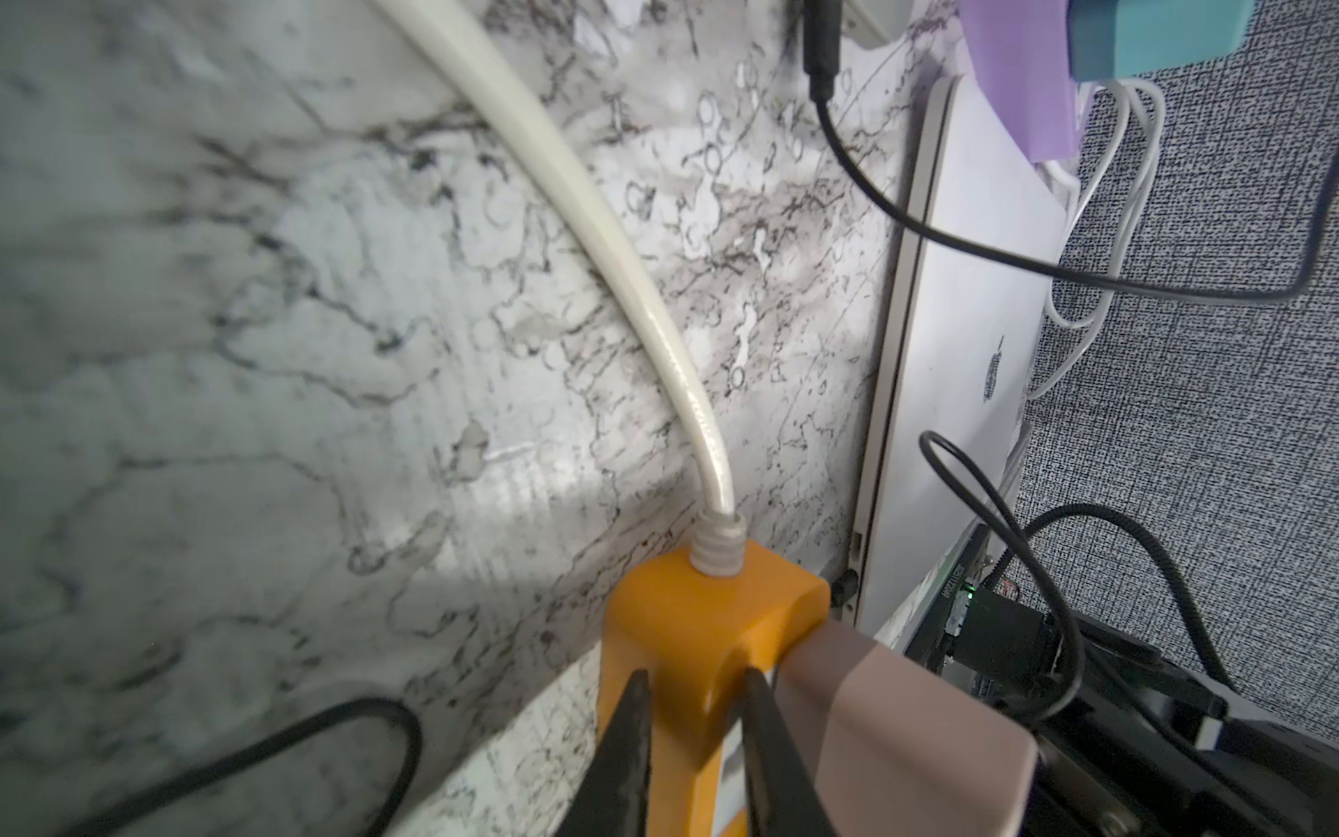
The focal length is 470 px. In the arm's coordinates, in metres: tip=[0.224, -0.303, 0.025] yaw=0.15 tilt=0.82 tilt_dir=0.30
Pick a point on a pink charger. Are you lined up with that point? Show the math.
Pink charger: at (890, 716)
Where the gripper would land if it went straight down: (633, 648)
Gap right in the image ≈ 0.021 m
Gap up in the image ≈ 0.002 m
Image right, in the arm's axes = (cos(yaw), sin(yaw)) = (cos(0.15), sin(0.15)) = (0.989, 0.149)
Image up, in the arm's axes = (-sin(yaw), cos(yaw)) = (-0.149, 0.989)
Move = gap right * image right + gap up * image up = 0.021 * (0.989, 0.149) + 0.002 * (-0.149, 0.989) = (0.020, 0.005) m
New position = tip + move = (0.224, -0.303) + (0.020, 0.005) = (0.244, -0.298) m
Distance to move = sqrt(0.020^2 + 0.005^2) = 0.021 m
Lined up (within 0.02 m)? 0.021 >= 0.02, so no
